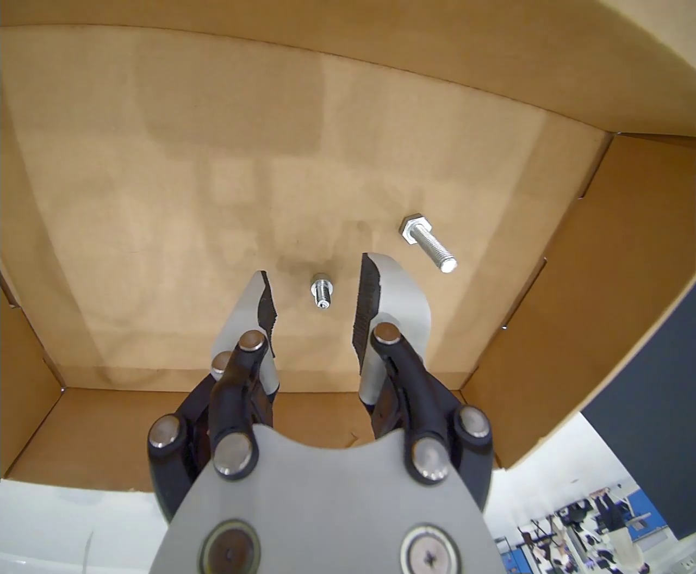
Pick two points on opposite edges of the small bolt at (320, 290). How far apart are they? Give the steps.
Physical size ≈ 1.8 cm
Edges: (319, 307), (323, 273)
Size in pixels = √((323 − 319)² + (307 − 273)²) = 34 px
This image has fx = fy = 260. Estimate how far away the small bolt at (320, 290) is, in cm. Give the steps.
Distance = focal length × physical size ÷ size in pixels = 260 × 1.8 ÷ 34 = 13.8 cm
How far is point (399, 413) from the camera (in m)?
0.07
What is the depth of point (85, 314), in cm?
14.5
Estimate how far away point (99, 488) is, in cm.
12.9
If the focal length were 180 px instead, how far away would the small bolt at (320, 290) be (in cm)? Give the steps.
Distance = focal length × physical size ÷ size in pixels = 180 × 1.8 ÷ 34 = 9.5 cm
